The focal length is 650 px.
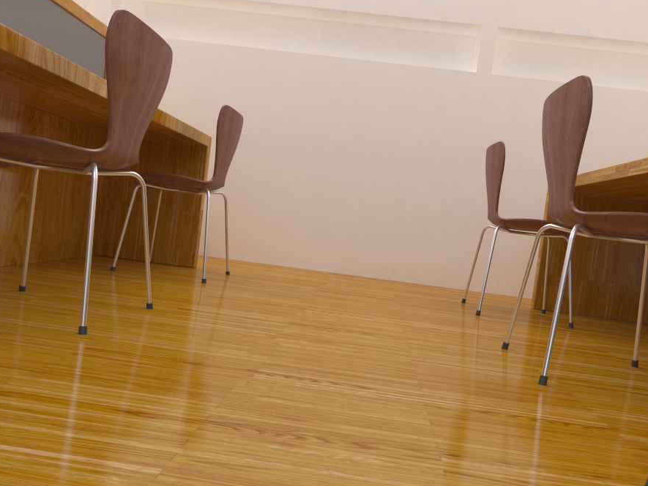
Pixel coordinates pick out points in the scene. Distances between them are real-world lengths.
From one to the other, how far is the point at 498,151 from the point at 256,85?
1650 millimetres

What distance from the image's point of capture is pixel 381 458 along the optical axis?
85 centimetres

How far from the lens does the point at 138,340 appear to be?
1.36 metres

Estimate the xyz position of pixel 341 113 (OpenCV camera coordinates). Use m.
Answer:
(0.10, -0.73, 3.66)

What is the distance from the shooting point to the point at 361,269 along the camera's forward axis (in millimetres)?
3682

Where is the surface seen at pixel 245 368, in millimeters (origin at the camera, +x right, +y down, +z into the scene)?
(-149, 239, 1234)

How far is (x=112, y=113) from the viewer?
143 cm

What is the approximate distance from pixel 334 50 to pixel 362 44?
0.17 meters

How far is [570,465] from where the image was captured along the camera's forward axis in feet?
2.98

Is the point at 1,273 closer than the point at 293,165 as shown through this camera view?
Yes

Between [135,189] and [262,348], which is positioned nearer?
[262,348]

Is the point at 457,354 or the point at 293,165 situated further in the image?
the point at 293,165

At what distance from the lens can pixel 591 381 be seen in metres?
1.52

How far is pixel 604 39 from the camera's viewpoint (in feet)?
11.7

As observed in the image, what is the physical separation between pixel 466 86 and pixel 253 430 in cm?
307

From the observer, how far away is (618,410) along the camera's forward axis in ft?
4.14

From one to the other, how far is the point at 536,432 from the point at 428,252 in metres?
2.62

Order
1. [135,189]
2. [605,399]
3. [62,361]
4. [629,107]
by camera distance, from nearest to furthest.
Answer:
[62,361], [605,399], [135,189], [629,107]

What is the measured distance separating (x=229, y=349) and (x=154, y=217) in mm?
1735

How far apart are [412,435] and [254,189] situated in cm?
287

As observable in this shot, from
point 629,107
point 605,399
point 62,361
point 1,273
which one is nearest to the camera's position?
point 62,361

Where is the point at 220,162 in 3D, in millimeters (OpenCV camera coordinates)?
(-411, -322, 2594)

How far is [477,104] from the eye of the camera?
3.61 m
